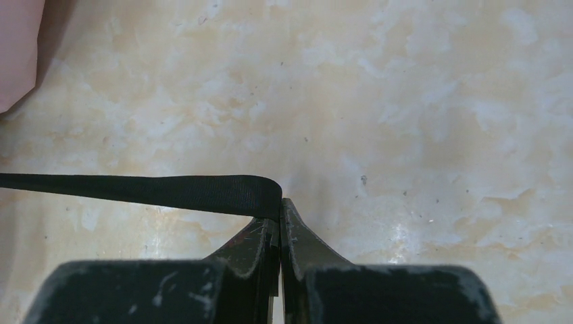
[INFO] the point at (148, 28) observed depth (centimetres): 21.2
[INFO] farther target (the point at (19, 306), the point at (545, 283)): point at (19, 306)
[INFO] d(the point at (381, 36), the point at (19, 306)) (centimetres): 31.3
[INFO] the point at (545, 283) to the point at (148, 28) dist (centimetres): 30.3
